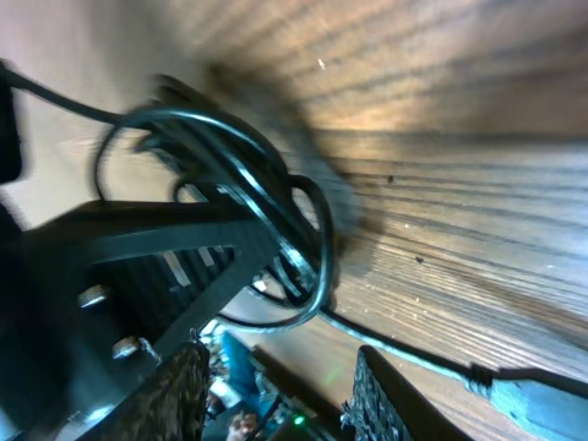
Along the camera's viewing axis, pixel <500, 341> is 13cm out.
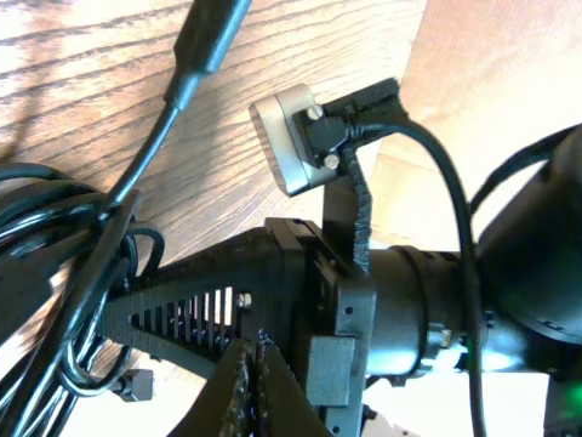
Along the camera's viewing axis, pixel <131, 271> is 15cm out.
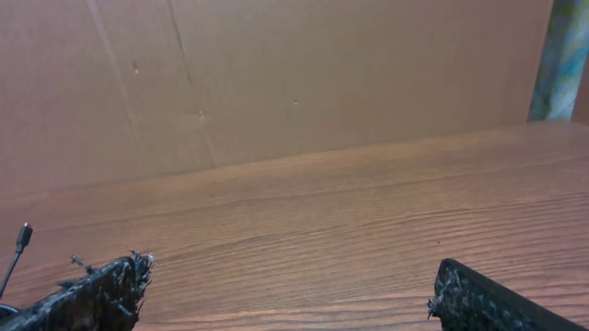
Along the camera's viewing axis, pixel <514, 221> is 36cm out.
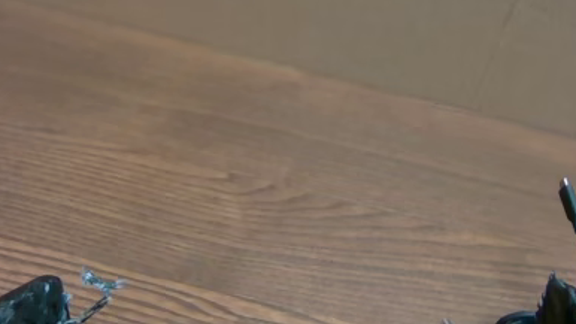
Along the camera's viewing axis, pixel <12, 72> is 47cm out.
